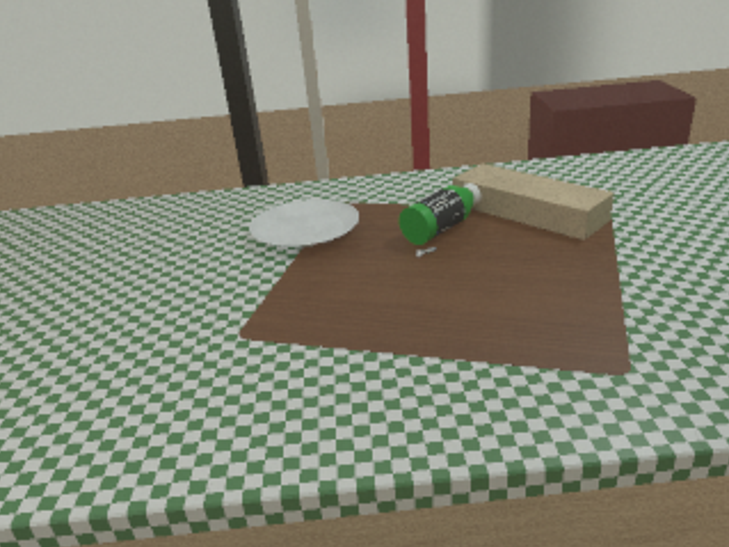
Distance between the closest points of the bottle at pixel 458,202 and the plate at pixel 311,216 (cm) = 5.9
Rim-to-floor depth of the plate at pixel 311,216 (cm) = 1.2
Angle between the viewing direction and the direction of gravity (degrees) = 61
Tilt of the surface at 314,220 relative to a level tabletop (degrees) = 2
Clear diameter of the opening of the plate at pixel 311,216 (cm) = 14.3
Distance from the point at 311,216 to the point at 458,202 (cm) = 20.9
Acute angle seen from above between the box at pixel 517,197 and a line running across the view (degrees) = 44
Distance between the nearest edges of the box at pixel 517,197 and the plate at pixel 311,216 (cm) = 13.7
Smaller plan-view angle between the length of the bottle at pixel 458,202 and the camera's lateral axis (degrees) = 46
